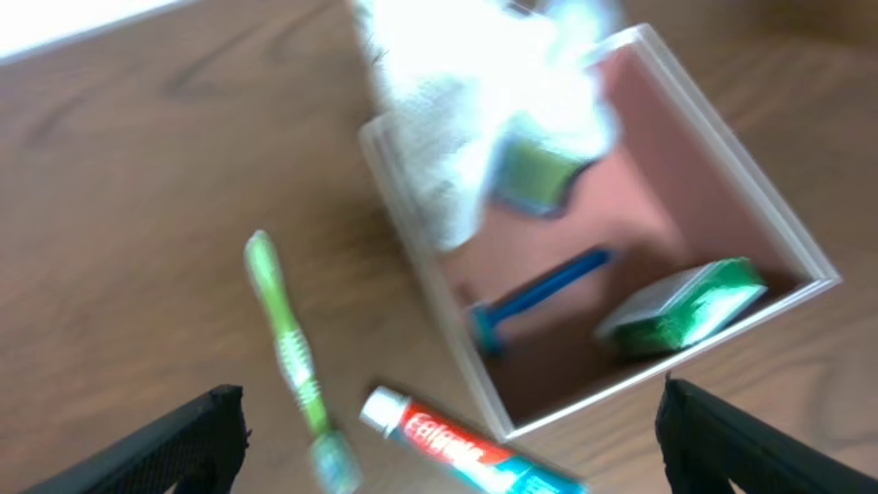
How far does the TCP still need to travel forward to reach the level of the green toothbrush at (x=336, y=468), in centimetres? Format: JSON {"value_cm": 11.8}
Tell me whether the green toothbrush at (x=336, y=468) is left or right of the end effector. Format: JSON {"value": "left"}
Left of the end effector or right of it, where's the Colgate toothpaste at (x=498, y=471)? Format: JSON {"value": "right"}
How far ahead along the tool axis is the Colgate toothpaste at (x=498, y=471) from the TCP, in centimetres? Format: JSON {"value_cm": 10.8}
